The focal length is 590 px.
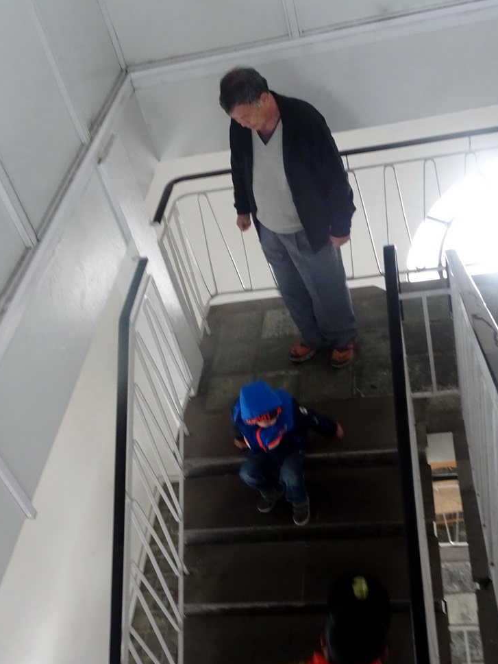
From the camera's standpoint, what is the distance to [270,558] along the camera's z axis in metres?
2.79

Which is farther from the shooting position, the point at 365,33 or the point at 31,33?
the point at 365,33

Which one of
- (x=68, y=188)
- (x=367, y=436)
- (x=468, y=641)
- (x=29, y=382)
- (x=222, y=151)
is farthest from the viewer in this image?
(x=468, y=641)

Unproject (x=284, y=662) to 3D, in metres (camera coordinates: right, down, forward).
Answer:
(0.16, 1.46, 2.59)

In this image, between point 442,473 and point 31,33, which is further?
point 442,473

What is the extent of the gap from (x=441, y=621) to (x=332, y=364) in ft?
4.32

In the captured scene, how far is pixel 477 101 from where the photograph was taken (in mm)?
3267

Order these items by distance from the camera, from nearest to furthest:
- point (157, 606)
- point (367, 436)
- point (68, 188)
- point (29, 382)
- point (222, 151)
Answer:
point (29, 382) → point (68, 188) → point (367, 436) → point (222, 151) → point (157, 606)

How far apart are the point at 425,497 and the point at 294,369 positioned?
3.13 feet

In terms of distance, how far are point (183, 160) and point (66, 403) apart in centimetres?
274

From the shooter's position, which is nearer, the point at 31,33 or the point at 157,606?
the point at 31,33

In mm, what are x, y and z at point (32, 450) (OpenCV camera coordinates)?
(-722, 395, 1956)

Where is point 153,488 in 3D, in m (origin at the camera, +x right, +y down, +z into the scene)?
(-0.70, 1.15, 4.29)

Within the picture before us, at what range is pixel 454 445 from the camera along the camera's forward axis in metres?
3.06

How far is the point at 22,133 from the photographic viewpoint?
2103 mm

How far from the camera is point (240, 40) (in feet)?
10.2

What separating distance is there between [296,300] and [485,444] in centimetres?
127

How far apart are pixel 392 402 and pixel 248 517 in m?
0.92

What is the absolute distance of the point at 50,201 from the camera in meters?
2.25

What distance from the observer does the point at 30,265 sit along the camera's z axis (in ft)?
6.58

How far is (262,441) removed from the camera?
252cm

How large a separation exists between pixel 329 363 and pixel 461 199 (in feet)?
8.09

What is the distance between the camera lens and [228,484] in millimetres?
2978
